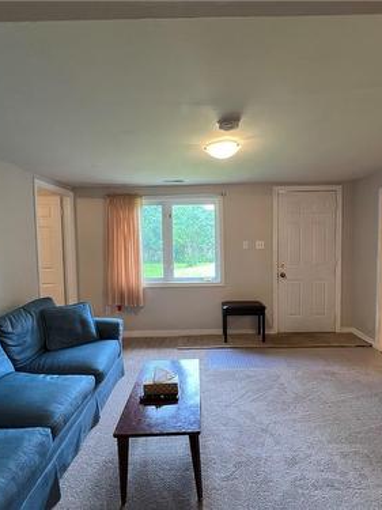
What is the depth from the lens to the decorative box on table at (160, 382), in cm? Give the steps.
Opposite edges: (142, 383), (178, 383)
True span across the line of sight ≈ 23.7 cm
Span in pixels = 178 − 142 = 36 px
Focal length ≈ 320 px
Distance from the camera = focal length × true span / span in pixels = 320 × 23.7 / 36 = 210.7 cm
